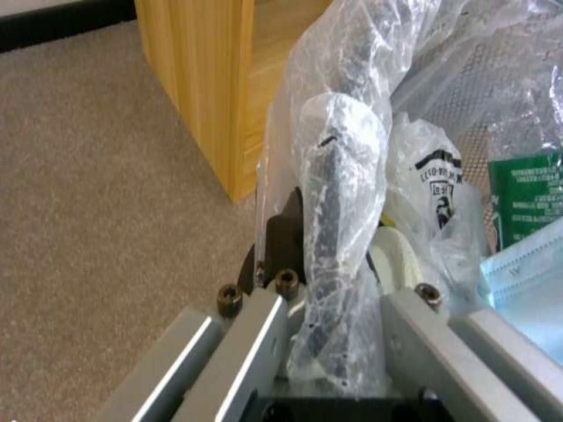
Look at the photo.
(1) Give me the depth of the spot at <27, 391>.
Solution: 35.8 cm.
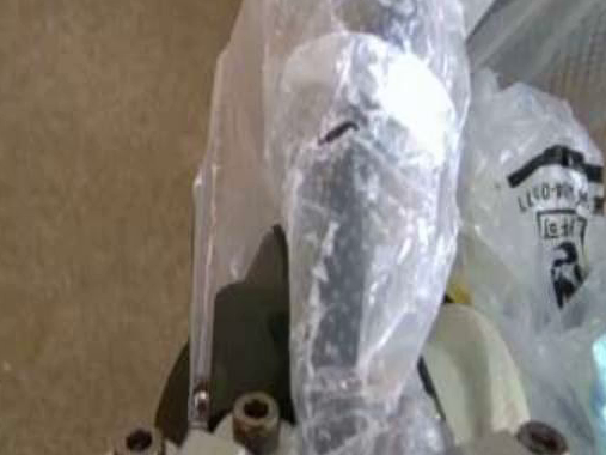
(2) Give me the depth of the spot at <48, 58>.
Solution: 59.9 cm.
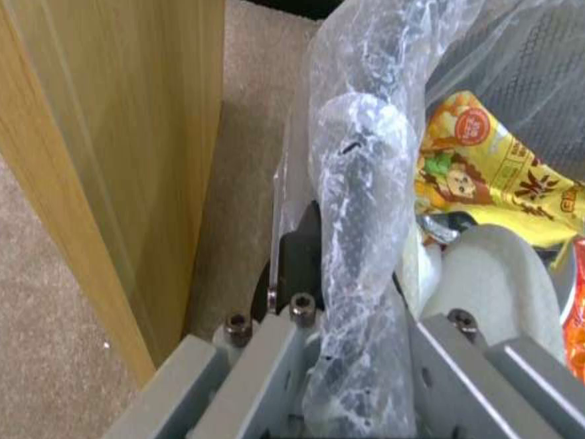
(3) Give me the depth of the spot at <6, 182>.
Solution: 50.3 cm.
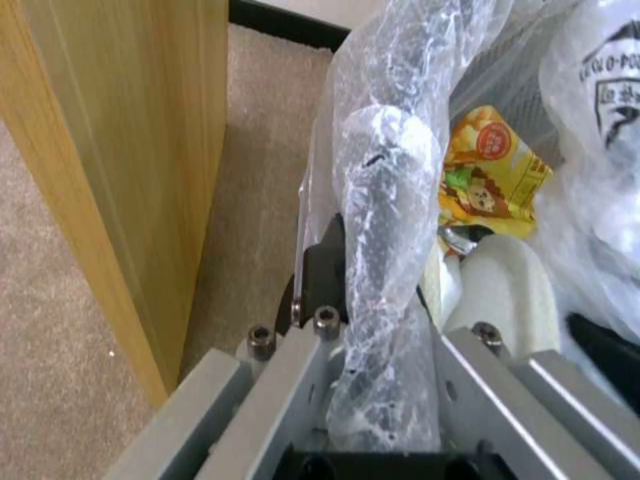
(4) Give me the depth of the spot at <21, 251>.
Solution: 48.1 cm.
